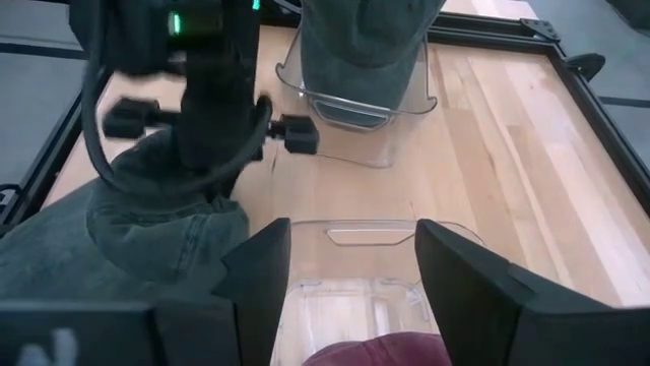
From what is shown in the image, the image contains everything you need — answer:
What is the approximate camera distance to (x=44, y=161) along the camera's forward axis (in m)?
0.357

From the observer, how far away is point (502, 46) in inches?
23.05

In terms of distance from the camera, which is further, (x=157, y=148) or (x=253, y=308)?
(x=157, y=148)

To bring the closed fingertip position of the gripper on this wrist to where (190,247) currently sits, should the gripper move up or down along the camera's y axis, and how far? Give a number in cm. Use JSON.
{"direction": "down", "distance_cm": 3.2}

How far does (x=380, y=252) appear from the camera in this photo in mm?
348

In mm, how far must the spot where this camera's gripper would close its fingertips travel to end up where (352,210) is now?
264

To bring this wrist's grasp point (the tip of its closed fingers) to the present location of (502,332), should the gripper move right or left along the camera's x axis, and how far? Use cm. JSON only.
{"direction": "right", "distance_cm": 2.4}

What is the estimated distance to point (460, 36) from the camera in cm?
57.4

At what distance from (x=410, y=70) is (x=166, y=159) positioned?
0.239 meters

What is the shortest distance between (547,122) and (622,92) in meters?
2.226

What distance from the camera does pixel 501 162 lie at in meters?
0.440

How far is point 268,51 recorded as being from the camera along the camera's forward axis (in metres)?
0.507

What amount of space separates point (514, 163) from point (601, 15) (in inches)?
123.26

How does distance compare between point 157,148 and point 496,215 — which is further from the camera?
point 496,215

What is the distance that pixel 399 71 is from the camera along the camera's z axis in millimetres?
319

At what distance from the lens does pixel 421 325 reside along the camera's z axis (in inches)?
12.30

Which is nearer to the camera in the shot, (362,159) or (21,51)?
(362,159)

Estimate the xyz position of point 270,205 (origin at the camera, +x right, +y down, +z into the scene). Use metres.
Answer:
(-0.056, 0.023, 0.362)

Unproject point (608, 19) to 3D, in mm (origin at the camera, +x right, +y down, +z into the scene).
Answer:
(2202, -1267, 2530)

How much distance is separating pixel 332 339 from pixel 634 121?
2.458 meters

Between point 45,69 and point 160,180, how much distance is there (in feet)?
5.915

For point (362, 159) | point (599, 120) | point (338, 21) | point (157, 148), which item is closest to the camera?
point (157, 148)

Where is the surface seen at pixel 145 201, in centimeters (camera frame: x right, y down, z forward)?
(-14.0, 1.3, 26.2)

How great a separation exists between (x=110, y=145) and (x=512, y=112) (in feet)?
1.770

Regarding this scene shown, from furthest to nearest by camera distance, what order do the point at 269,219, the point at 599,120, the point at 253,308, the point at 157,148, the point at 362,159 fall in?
1. the point at 599,120
2. the point at 362,159
3. the point at 269,219
4. the point at 157,148
5. the point at 253,308

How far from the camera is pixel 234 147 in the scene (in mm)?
240

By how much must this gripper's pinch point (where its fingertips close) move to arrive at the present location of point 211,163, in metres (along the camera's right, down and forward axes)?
(-0.094, -0.035, 0.140)
